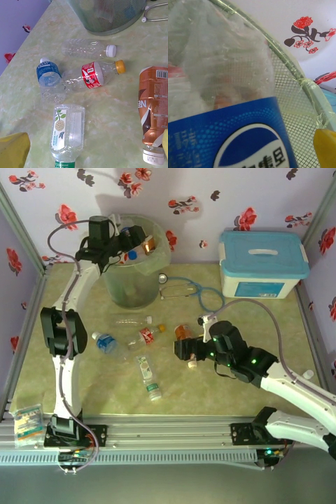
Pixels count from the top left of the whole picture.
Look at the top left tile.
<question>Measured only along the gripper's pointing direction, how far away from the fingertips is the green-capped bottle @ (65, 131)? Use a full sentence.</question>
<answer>The green-capped bottle @ (65, 131) lies ahead of the gripper tips, along the gripper axis, by 0.133 meters.</answer>
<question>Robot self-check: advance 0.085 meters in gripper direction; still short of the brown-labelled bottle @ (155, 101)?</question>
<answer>Yes.</answer>
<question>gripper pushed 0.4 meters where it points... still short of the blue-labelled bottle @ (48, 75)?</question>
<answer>No.</answer>
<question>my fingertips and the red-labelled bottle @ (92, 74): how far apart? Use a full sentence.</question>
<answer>From the fingertips, the distance to the red-labelled bottle @ (92, 74) comes to 0.218 meters.</answer>
